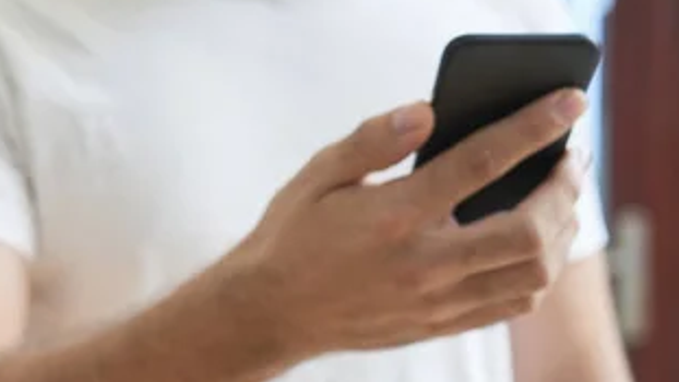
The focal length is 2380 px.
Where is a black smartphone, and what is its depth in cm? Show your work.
Location: (503, 94)
Edge pixels: (455, 217), (540, 36)
Size in the image = sqrt((540 - 455)^2 + (217 - 36)^2) = 200 px
True size ≈ 9.3 cm
Distance from the camera = focal length * true size / size in the image = 2380 * 9.3 / 200 = 110.7 cm
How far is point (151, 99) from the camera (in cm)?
129.8
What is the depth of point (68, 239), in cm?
128.6
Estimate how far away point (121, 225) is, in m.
1.28
